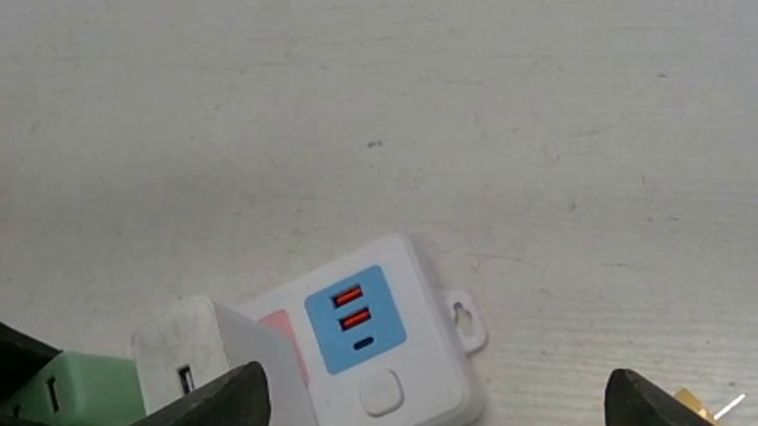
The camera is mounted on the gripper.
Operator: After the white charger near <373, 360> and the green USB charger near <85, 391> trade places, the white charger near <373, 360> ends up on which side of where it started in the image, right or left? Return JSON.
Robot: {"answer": "left"}
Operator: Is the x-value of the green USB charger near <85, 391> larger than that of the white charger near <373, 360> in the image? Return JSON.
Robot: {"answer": "no"}
